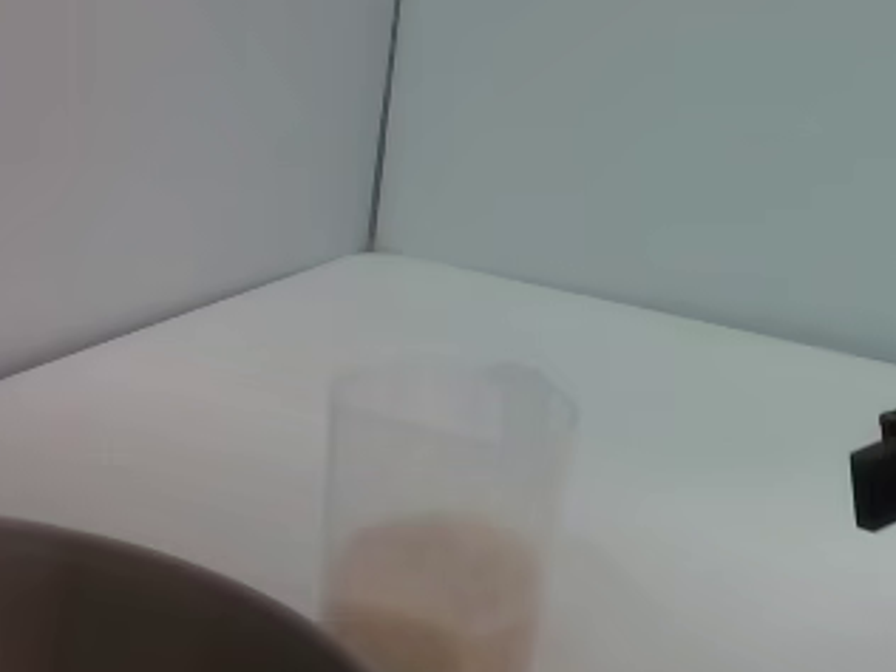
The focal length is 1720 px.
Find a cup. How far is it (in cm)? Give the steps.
Position in the image: (452, 452)
Endpoints: (327, 522), (553, 541)
Size in pixels = √((553 - 327)² + (541 - 522)²) = 227 px
True size ≈ 6.3 cm
Depth = focal length · true size / size in pixels = 1720 · 6.3 / 227 = 47.7 cm
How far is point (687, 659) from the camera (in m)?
0.522
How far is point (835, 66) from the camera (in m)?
0.870
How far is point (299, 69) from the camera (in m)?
0.858
